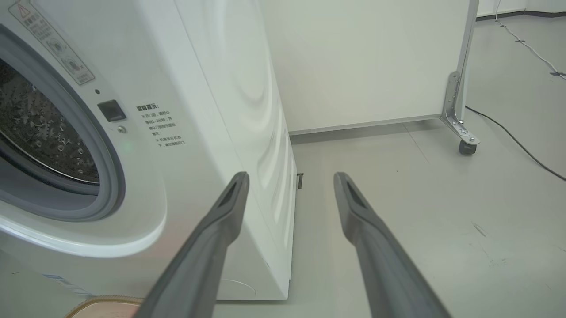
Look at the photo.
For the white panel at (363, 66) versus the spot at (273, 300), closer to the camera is the spot at (273, 300).
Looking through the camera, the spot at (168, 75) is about 18.5 centimetres away.
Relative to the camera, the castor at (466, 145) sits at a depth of 72.1 centimetres.
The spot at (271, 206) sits 43.6 centimetres from the camera.
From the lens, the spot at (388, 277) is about 6.1 centimetres away.
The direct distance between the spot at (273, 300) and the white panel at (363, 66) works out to 77.3 centimetres.
